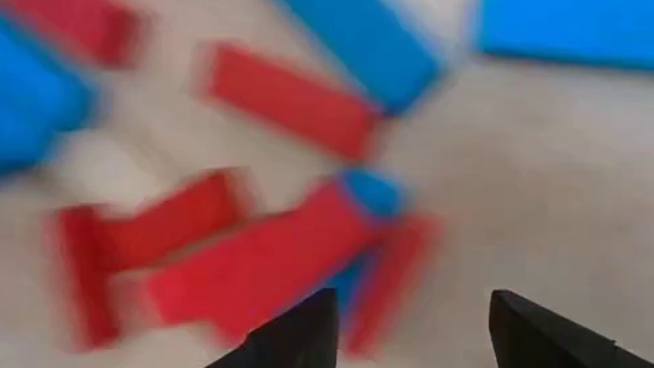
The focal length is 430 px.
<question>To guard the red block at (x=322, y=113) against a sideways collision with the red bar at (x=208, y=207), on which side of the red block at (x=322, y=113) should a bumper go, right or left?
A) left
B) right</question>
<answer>A) left</answer>
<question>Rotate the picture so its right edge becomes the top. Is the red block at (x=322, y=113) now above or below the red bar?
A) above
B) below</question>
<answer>A) above</answer>
